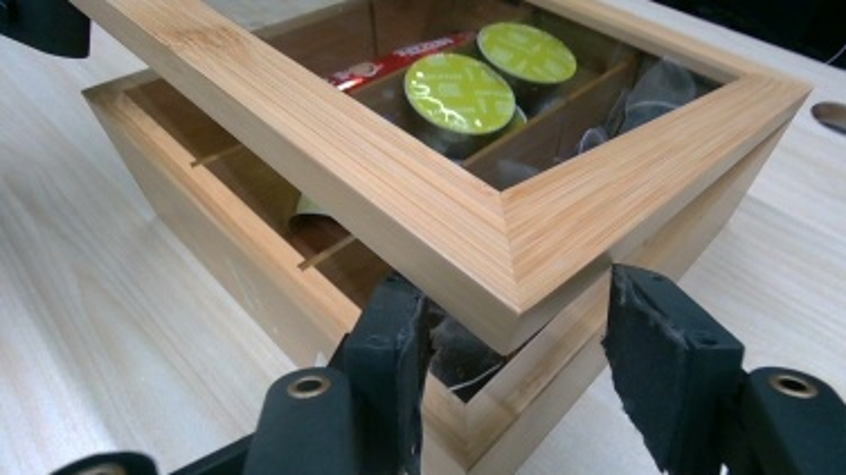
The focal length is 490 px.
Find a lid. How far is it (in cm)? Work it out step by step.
Pixel: (520, 50)
Edges: (479, 34), (573, 72)
Apparent size = sqrt((573 - 479)**2 + (72 - 34)**2) = 101 px
Physical size ~ 5.2 cm
Distance from the camera = focal length * physical size / apparent size = 490 * 5.2 / 101 = 25.2 cm
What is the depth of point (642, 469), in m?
0.192
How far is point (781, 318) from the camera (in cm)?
24.5
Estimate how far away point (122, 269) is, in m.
0.241
